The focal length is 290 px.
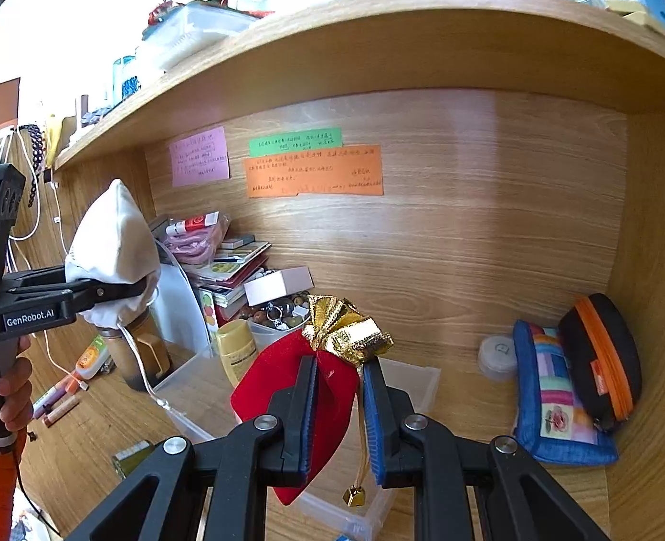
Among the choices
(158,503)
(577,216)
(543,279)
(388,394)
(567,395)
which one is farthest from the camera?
(543,279)

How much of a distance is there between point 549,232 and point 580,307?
96mm

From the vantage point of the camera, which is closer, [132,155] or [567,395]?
[567,395]

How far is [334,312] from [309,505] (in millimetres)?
166

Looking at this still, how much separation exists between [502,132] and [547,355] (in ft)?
0.832

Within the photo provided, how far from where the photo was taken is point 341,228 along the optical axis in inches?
15.78

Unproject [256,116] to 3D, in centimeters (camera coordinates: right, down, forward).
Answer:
(-10.9, -22.2, 37.3)

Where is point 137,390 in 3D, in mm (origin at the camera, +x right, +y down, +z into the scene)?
(-294, 172, 344)

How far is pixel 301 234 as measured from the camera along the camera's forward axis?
0.429m

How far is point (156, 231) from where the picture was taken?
17.66 inches

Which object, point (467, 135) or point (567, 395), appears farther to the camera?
point (467, 135)

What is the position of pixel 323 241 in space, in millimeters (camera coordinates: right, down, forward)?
(-12, -42, 419)

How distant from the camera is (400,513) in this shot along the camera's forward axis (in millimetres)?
190

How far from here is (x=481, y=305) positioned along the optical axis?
14.09 inches

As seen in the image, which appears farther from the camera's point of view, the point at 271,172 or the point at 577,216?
the point at 271,172

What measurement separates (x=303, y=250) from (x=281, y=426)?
376mm

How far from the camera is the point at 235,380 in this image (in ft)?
1.032

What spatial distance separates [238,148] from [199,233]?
0.463 feet

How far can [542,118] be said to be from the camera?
23.5 centimetres

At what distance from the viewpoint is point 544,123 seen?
0.236 m

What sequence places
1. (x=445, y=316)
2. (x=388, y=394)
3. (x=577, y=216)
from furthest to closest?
(x=445, y=316) > (x=577, y=216) > (x=388, y=394)

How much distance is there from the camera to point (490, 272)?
33.7 cm

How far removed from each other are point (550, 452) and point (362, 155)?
1.254ft
